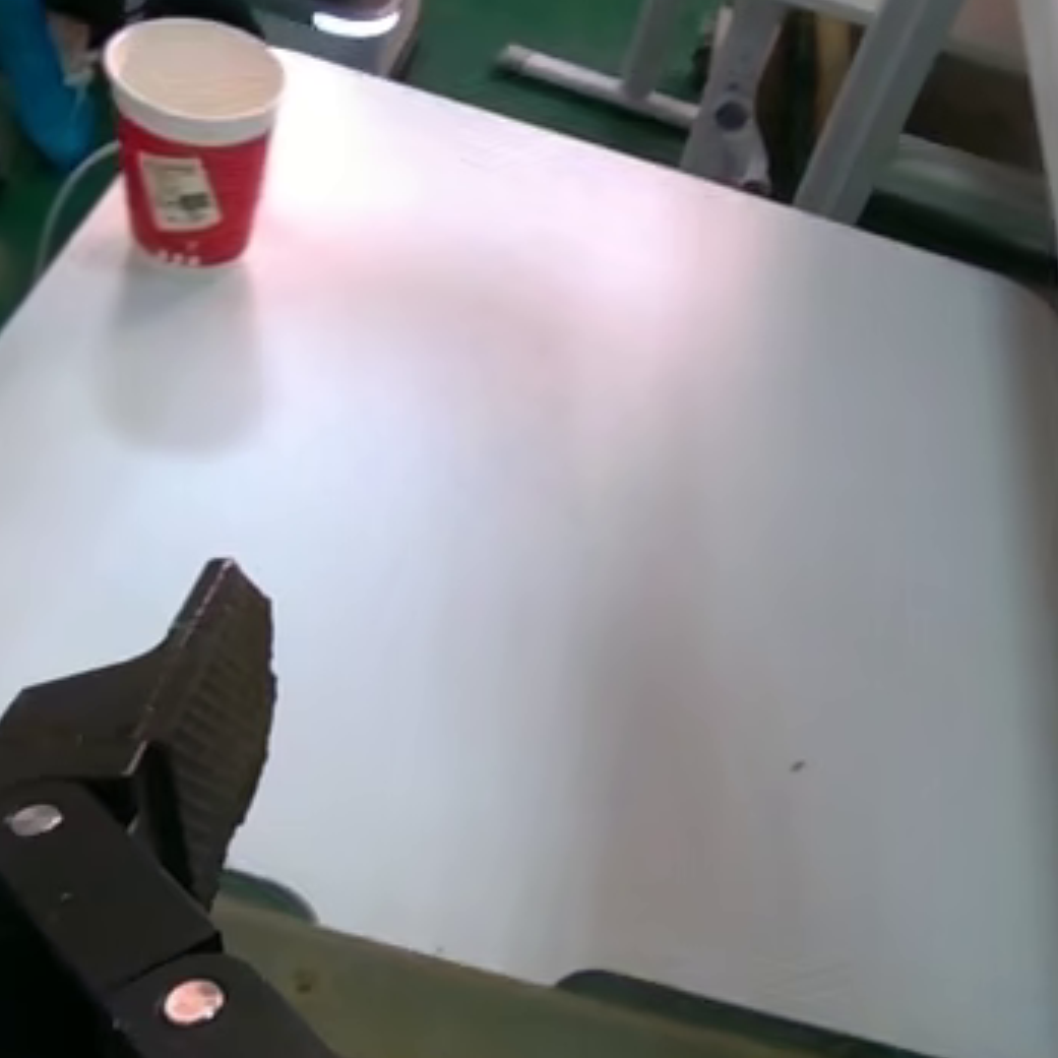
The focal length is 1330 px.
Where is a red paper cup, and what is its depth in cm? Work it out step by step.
Location: (190, 71)
Edge pixels: (193, 19), (193, 263)
Apparent size = 263 − 19 = 244 px
True size ≈ 12.7 cm
Depth = focal length × true size ÷ apparent size = 1330 × 12.7 ÷ 244 = 69.2 cm
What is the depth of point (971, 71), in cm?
129.1
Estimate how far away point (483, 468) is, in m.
0.682
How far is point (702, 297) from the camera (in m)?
0.810
